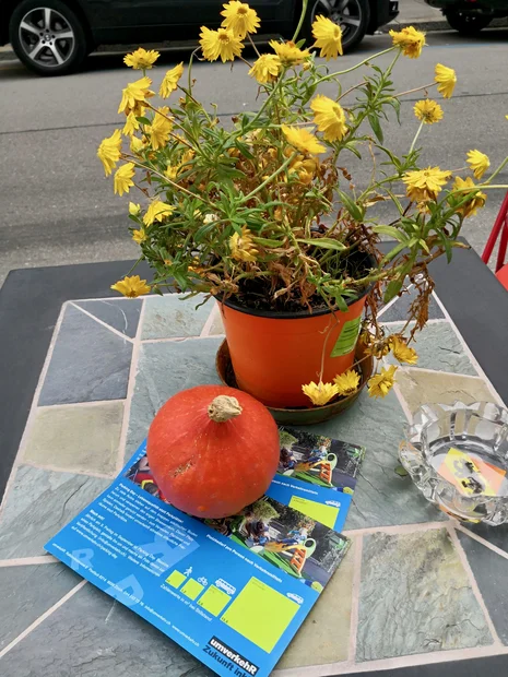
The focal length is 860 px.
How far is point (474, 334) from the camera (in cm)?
103.3
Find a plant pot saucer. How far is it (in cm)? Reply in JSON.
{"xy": [299, 412], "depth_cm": 89.7}
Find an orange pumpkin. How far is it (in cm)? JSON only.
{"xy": [213, 450], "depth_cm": 79.3}
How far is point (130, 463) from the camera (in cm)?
88.3
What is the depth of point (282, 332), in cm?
83.9
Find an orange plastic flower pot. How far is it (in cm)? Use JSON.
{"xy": [288, 349], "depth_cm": 85.6}
